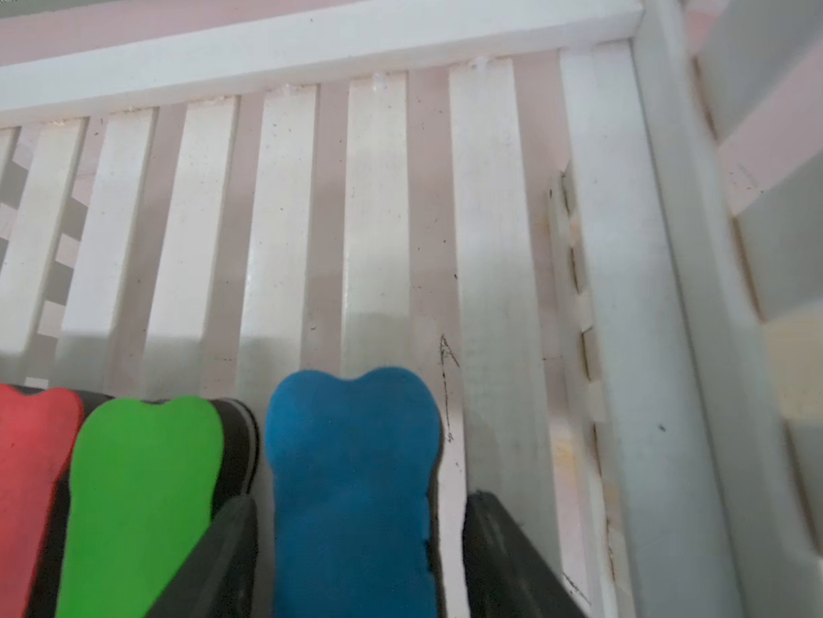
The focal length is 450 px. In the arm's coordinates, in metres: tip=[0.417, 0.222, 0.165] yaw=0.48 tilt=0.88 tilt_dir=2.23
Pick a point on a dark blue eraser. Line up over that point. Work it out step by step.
Dark blue eraser: at (352, 497)
Where the gripper would land: (357, 520)
Offset right in the image: about 0.001 m
Offset up in the image: about 0.004 m
Image right, in the arm's axes = (cos(yaw), sin(yaw)) = (cos(0.48), sin(0.48)) = (0.887, 0.462)
Image up, in the arm's axes = (-sin(yaw), cos(yaw)) = (-0.462, 0.887)
Move = offset right * image right + offset up * image up = 0.001 * (0.887, 0.462) + 0.004 * (-0.462, 0.887) = (-0.001, 0.004) m
New position = tip + move = (0.417, 0.222) + (-0.001, 0.004) = (0.416, 0.226) m
Length of the move = sqrt((-0.001)^2 + 0.004^2) = 0.004 m
Lined up to begin with (within 0.02 m)? 0.004 < 0.02, so yes
